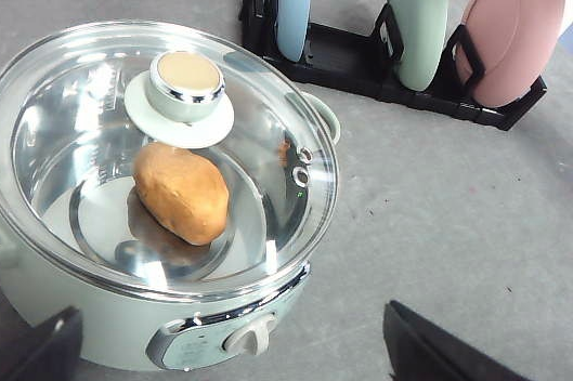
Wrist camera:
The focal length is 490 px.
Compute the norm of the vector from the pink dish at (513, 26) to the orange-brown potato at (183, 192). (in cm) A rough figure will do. 47 centimeters
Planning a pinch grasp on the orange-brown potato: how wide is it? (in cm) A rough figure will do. 9 centimeters
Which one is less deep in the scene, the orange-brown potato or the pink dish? the orange-brown potato
